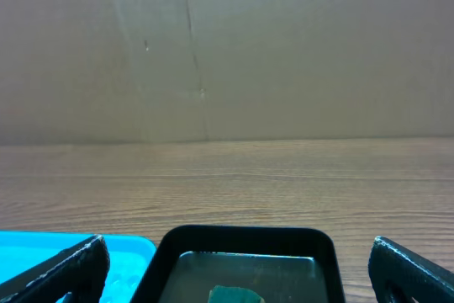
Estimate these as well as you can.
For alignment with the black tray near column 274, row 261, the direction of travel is right.
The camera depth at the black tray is 0.318 m.
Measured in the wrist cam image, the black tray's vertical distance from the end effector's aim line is 0.179 m down.
